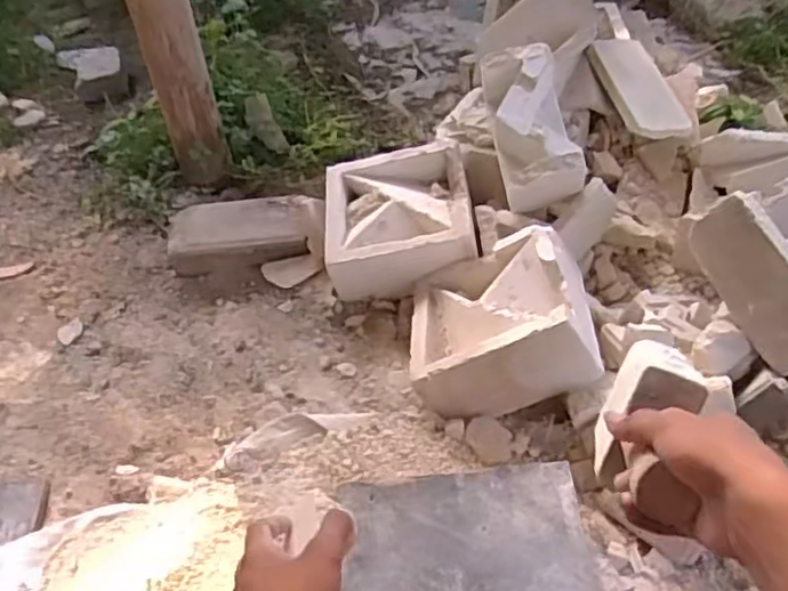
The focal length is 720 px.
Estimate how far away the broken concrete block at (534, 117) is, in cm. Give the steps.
Edges: (511, 47), (547, 206)
Real size ≈ 22.7 cm
Size in pixels = √((547 − 511)² + (206 − 47)²) = 163 px
Distance from the camera = focal length × real size ÷ size in pixels = 720 × 22.7 ÷ 163 = 100.3 cm
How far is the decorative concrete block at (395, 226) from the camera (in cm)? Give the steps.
Edges: (401, 150), (401, 298)
Real size ≈ 21.2 cm
Size in pixels = 298 − 150 = 148 px
Distance from the camera = focal length × real size ÷ size in pixels = 720 × 21.2 ÷ 148 = 103.1 cm
